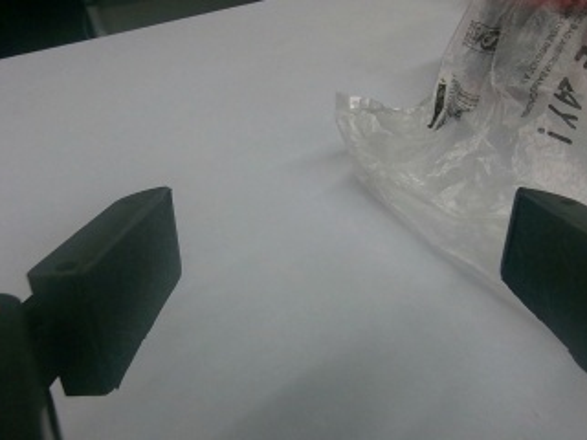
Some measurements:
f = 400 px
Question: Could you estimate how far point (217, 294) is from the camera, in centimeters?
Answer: Approx. 15.2 cm.

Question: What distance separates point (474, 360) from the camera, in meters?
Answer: Approx. 0.128 m.

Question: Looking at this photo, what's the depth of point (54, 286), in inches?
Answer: Approx. 2.6 in.

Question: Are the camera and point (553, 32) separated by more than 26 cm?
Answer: No.

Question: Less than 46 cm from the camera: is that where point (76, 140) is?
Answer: Yes.

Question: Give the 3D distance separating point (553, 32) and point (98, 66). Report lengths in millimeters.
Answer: Approx. 311 mm.

